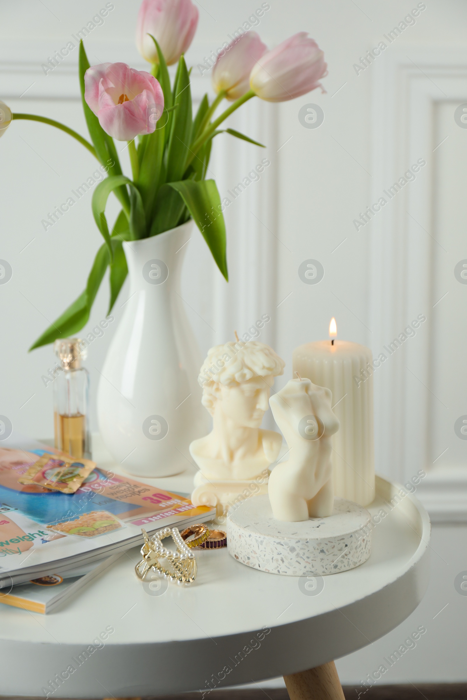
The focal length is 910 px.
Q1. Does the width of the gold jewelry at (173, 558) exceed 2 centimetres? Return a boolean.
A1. True

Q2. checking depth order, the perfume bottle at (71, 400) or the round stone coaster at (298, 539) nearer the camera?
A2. The round stone coaster

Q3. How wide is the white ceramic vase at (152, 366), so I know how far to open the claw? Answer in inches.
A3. 3.1 inches

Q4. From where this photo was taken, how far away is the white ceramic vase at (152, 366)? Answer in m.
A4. 0.730 metres

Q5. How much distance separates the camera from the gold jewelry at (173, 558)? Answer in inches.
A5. 23.4 inches

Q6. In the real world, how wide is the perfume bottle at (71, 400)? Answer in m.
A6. 0.031 metres

